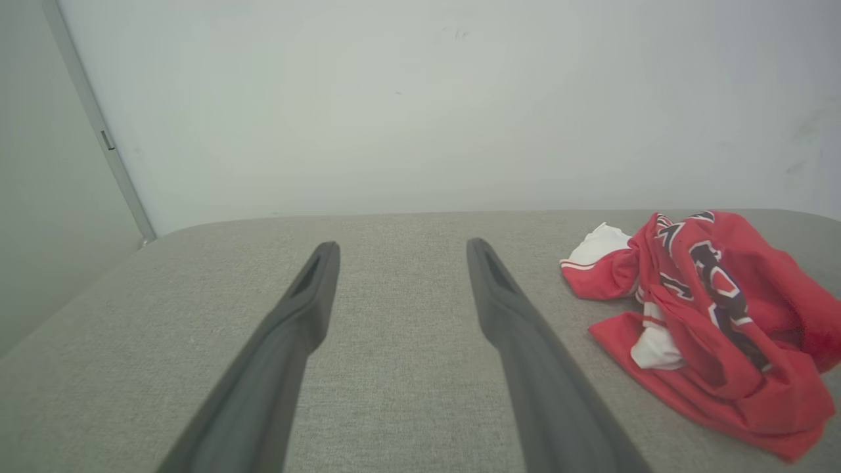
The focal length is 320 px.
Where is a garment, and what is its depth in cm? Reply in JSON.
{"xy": [728, 345], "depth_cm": 18.1}
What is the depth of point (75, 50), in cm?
51.2
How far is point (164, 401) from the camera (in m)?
0.219
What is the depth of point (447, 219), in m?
0.475
